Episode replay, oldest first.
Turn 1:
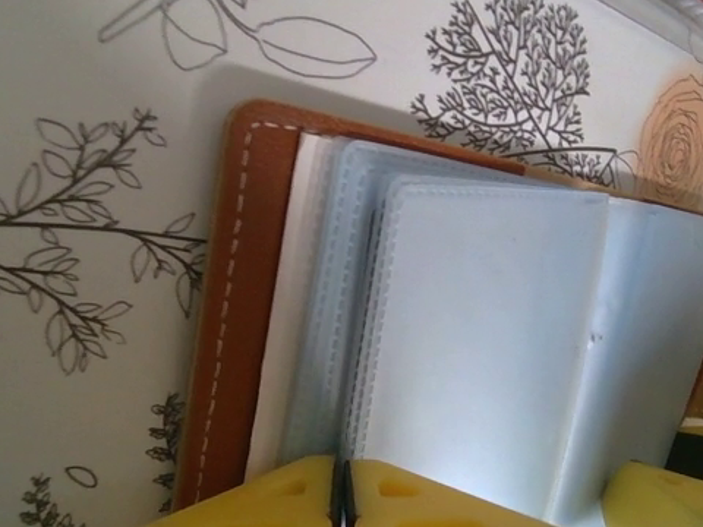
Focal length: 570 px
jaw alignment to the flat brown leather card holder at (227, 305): left by 1.6 cm, up by 3.4 cm
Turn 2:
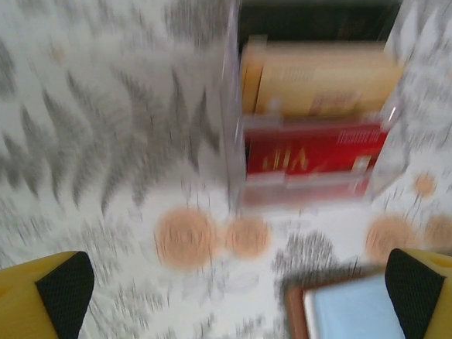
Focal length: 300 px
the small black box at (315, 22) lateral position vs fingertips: right by 4.3 cm
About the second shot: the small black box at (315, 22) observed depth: 16.3 cm
